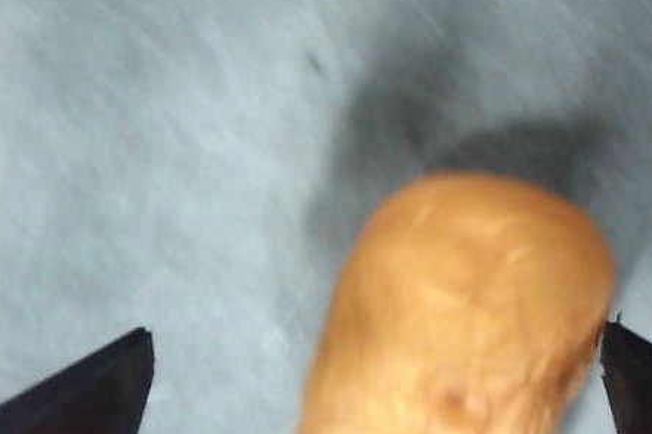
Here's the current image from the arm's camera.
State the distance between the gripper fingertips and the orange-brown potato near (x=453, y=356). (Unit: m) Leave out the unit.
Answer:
0.018
